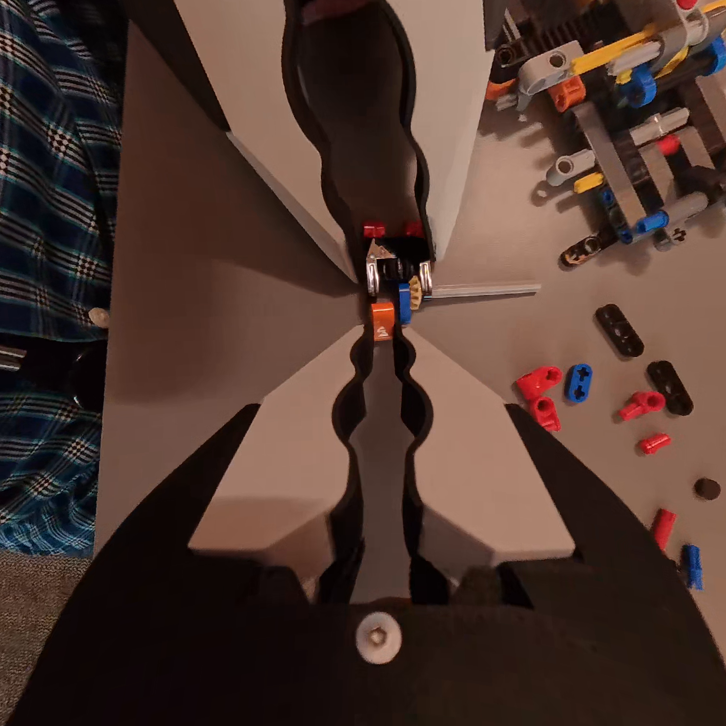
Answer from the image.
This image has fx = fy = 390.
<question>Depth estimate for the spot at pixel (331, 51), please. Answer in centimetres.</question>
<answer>15.9</answer>
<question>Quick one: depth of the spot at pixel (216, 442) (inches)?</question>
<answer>3.4</answer>
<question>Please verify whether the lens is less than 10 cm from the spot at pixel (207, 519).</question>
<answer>yep</answer>
